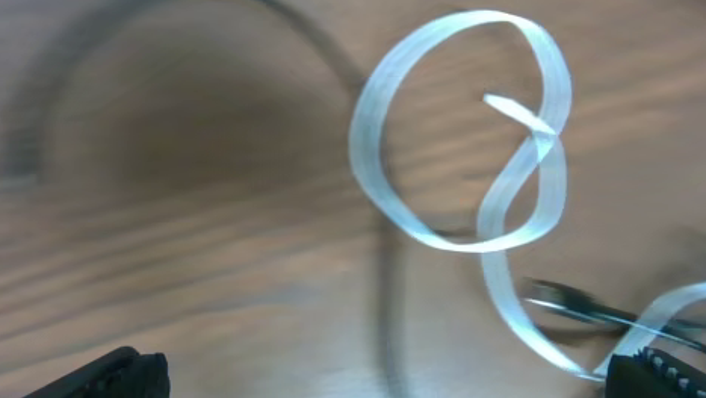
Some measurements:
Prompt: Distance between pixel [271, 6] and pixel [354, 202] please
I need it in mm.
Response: About 121mm, straight-line.

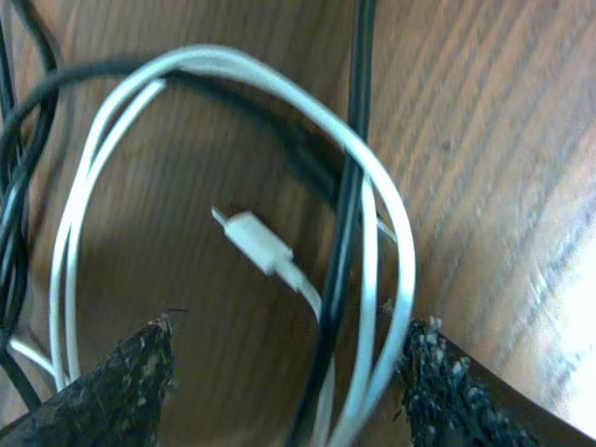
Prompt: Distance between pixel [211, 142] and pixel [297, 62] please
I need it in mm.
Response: About 34mm, straight-line.

